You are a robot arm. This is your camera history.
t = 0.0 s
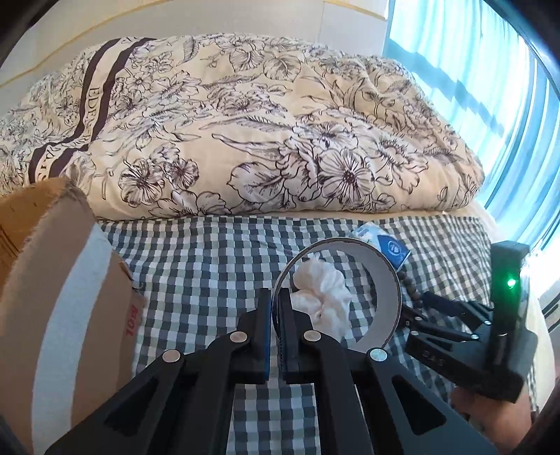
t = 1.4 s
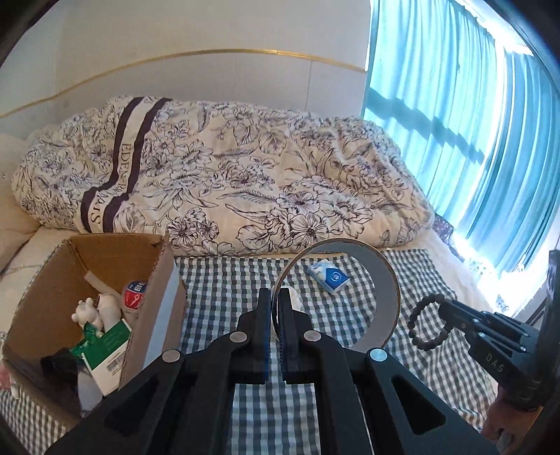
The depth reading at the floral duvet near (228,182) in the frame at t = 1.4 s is fifty-four centimetres.
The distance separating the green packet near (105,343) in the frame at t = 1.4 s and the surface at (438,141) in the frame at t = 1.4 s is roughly one hundred ninety-seven centimetres.
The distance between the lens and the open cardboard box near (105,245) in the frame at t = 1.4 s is twenty-seven centimetres.
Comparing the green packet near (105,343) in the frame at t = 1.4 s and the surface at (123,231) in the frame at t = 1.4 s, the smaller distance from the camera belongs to the green packet near (105,343) in the frame at t = 1.4 s.
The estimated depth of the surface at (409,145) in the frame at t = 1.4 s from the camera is one hundred nineteen centimetres.
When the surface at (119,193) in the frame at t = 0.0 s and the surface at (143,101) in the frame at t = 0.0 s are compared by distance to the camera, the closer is the surface at (119,193) in the frame at t = 0.0 s.
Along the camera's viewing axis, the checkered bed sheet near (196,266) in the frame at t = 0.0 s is twenty-three centimetres out.
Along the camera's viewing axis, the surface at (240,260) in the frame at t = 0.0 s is twenty-four centimetres out.
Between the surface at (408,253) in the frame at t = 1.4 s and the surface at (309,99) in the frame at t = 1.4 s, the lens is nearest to the surface at (408,253) in the frame at t = 1.4 s.
